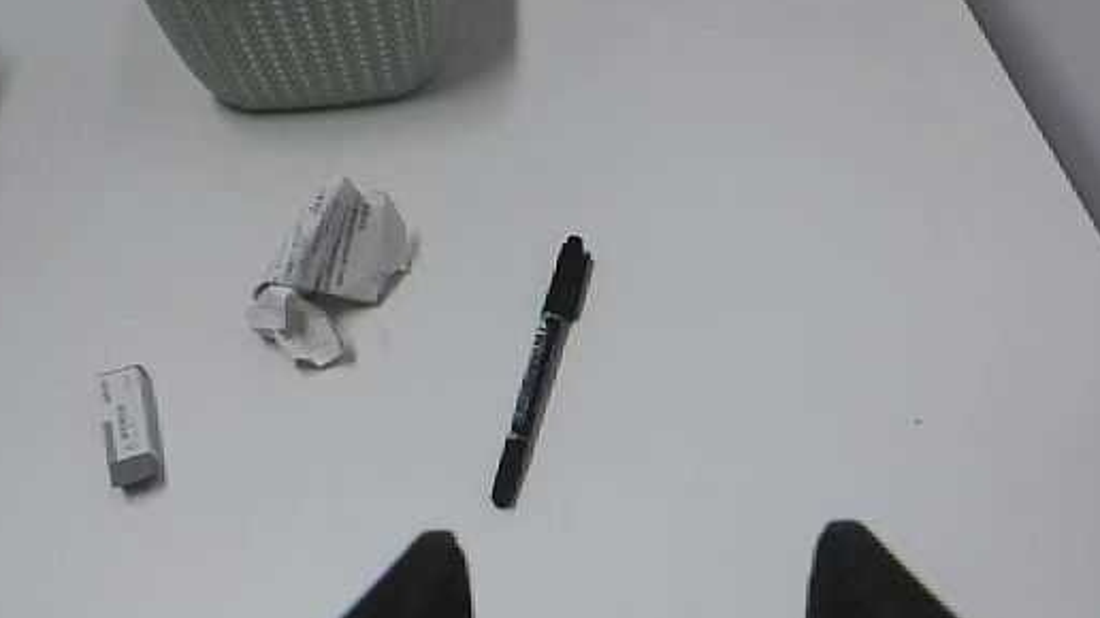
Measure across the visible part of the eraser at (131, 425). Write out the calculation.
Physical size ~ 1.9 cm
Edge pixels: (103, 430), (155, 422)
Apparent size = sqrt((155 - 103)**2 + (430 - 422)**2) = 53 px
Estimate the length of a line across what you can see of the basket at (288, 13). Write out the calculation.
Physical size ~ 13.0 cm
Edge pixels: (154, 14), (446, 14)
Apparent size = 446 - 154 = 292 px
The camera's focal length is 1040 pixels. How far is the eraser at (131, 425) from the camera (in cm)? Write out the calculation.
Distance = focal length * physical size / apparent size = 1040 * 1.9 / 53 = 37.3 cm
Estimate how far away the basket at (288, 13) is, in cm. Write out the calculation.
Distance = focal length * physical size / apparent size = 1040 * 13.0 / 292 = 46.3 cm
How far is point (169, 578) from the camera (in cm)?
36.8
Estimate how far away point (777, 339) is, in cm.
43.1
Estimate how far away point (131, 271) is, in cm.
45.9
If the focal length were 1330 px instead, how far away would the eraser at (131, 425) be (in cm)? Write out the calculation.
Distance = focal length * physical size / apparent size = 1330 * 1.9 / 53 = 47.7 cm
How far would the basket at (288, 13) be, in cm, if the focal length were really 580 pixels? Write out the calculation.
Distance = focal length * physical size / apparent size = 580 * 13.0 / 292 = 25.8 cm
